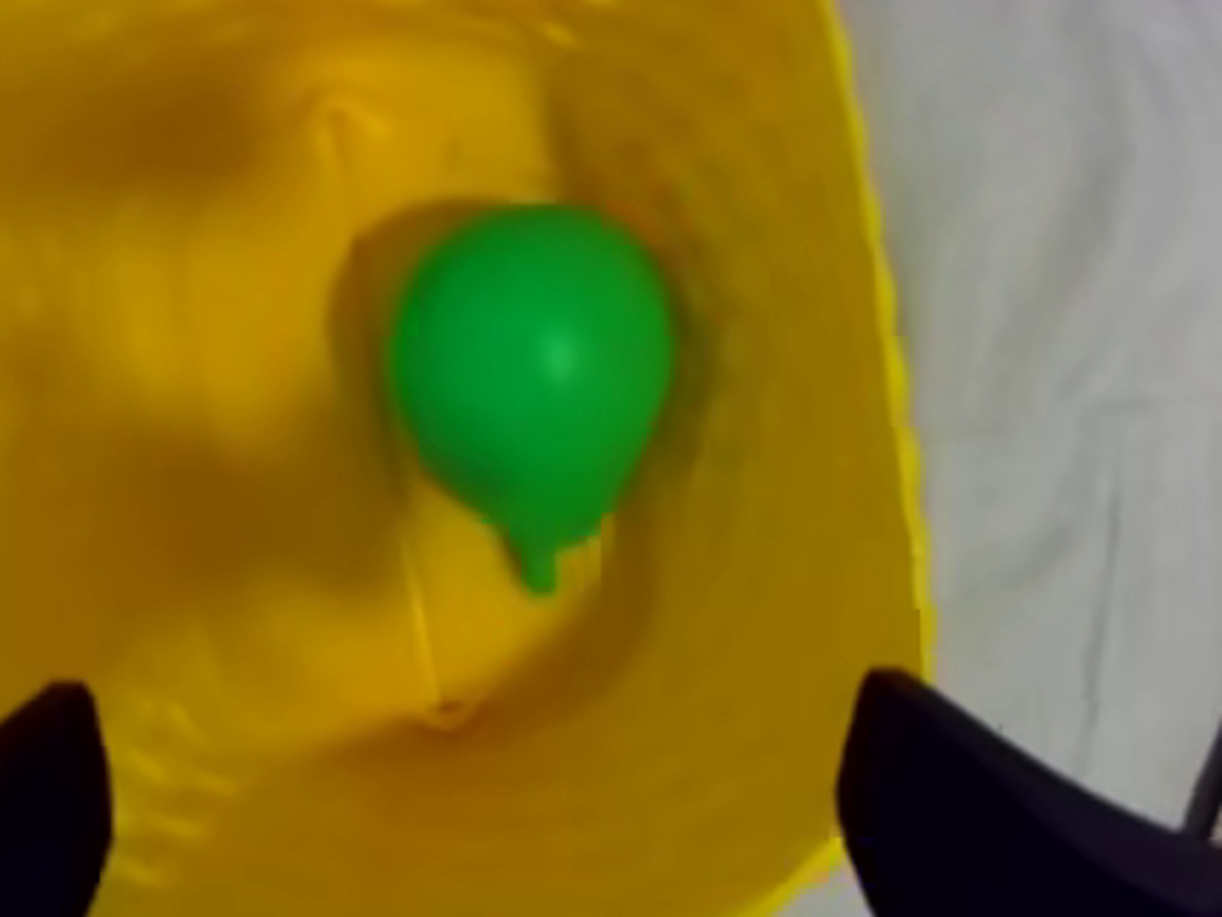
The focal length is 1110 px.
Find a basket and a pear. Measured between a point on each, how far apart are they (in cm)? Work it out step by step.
Basket: pixel (21, 400), depth ≈ 23.3 cm
Pear: pixel (534, 357), depth ≈ 23.2 cm
Gap in the image plane ≈ 11.4 cm
Depth gap = 23.3 - 23.2 = 0.1 cm
Straight-line distance = √(gap in the image plane² + depth gap²) = √(11.4² + 0.1²) = 11.4 cm
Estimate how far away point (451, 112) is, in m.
0.28
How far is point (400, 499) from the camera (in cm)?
29.1
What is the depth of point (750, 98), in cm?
20.2
